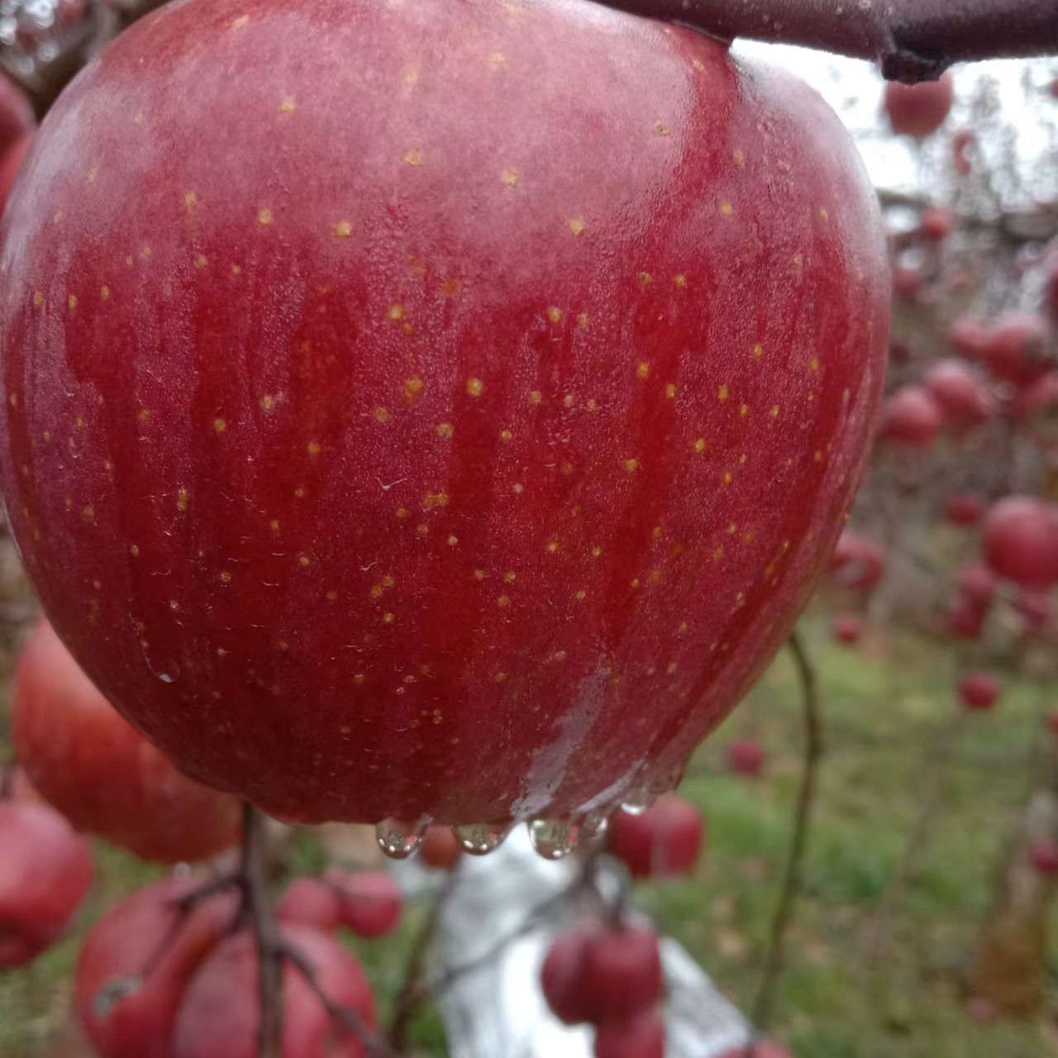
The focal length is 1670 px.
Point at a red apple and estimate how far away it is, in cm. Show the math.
Location: (109, 765)
Endpoints: (16, 676), (208, 856)
Span in the image = √((208 − 16)² + (856 − 676)²) = 263 px
Physical span ≈ 8.0 cm
Depth = focal length × physical span / span in the image = 1670 × 8.0 / 263 = 50.8 cm
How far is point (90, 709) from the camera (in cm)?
50.8
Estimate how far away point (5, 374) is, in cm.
33.3
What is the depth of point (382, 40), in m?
0.309
